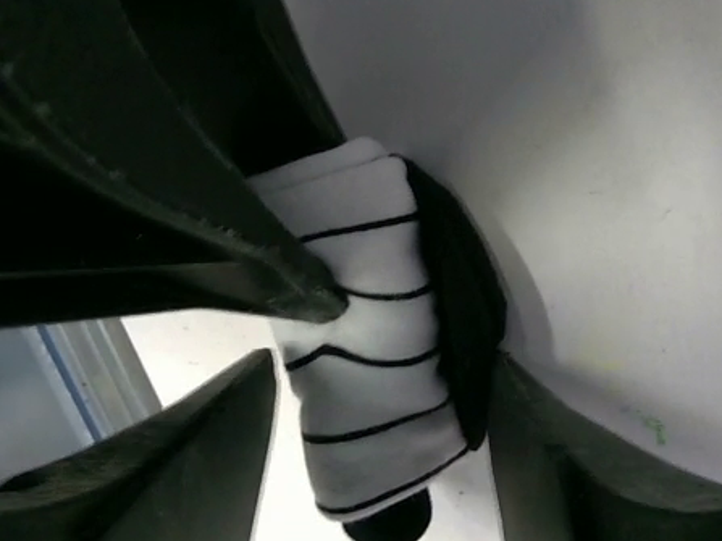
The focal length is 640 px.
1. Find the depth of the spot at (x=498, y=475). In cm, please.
13.0 centimetres
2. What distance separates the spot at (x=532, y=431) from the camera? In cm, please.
9.5 centimetres
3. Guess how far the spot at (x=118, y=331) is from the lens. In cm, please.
28.0 centimetres
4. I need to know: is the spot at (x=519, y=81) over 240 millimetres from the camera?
No
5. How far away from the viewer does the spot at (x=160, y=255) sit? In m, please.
0.105 metres
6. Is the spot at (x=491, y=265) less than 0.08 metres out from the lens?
No
